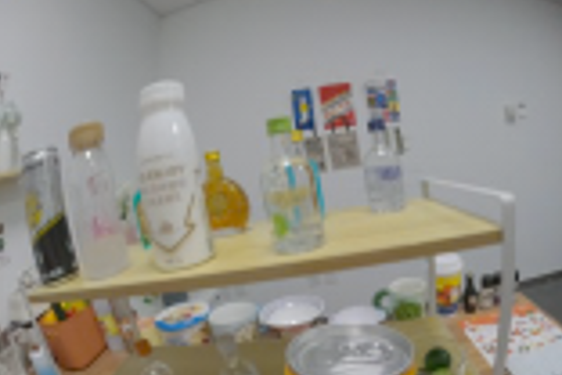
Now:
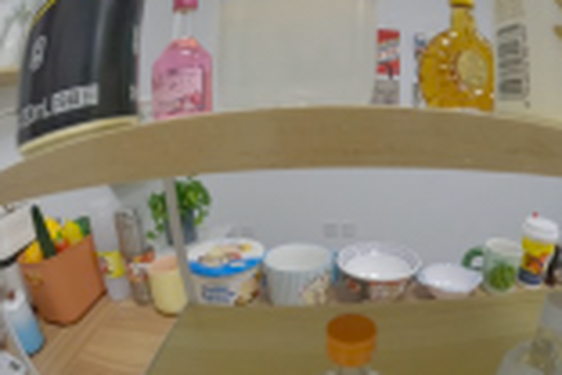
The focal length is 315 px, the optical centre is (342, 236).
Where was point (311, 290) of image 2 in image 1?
[239, 336]
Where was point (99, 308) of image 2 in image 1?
[102, 358]
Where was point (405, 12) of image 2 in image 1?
[352, 63]
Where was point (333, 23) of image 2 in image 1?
[101, 253]
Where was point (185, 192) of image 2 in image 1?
hidden
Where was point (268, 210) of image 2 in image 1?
hidden
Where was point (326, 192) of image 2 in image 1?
hidden
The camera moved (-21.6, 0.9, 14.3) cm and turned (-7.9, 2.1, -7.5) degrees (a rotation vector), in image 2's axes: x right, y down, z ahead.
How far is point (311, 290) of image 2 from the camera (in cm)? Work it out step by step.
Same point in image 1: (239, 336)
Lens distortion: too large to triangulate
Depth ≈ 51.0 cm
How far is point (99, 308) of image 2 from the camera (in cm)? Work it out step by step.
Same point in image 1: (102, 358)
Lens distortion: too large to triangulate
Depth ≈ 50.6 cm
